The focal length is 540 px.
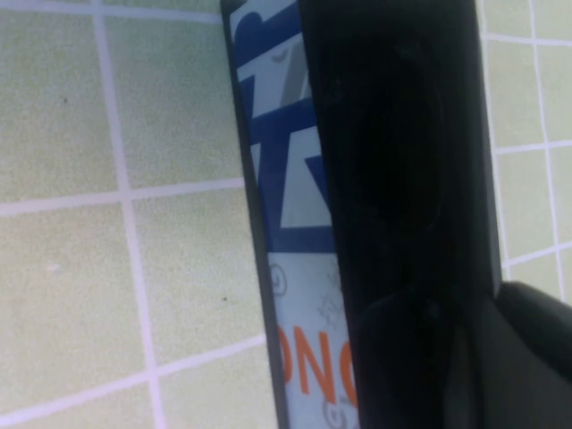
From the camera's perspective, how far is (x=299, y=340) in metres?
0.141

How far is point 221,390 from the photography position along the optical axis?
6.13 inches

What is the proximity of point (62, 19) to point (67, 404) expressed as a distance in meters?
0.095

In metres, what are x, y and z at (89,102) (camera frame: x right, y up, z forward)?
(-0.049, 0.031, 0.139)

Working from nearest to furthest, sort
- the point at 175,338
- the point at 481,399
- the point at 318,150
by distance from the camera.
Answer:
1. the point at 481,399
2. the point at 318,150
3. the point at 175,338

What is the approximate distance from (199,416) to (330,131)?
87 mm

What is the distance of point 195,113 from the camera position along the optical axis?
15.5cm

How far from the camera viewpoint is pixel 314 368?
0.136 meters

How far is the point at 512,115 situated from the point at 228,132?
13.8cm

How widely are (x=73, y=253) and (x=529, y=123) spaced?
19.9 cm

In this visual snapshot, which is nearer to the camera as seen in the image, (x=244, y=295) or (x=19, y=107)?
(x=19, y=107)

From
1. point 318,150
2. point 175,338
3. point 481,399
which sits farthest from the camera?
point 175,338

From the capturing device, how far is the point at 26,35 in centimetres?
13.1

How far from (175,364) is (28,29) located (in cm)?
9.2

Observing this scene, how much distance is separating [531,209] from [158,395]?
0.178m

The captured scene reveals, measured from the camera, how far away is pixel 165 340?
5.80 inches

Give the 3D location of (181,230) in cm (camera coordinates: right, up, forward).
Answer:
(-2.9, -0.1, 15.1)

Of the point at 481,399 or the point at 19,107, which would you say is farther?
the point at 19,107

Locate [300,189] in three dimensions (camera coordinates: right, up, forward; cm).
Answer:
(0.4, 0.9, 13.4)

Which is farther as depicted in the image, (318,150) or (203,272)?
(203,272)

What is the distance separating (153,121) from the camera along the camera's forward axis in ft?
0.485

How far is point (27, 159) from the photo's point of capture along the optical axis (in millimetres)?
130

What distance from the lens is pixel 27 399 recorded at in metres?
0.129
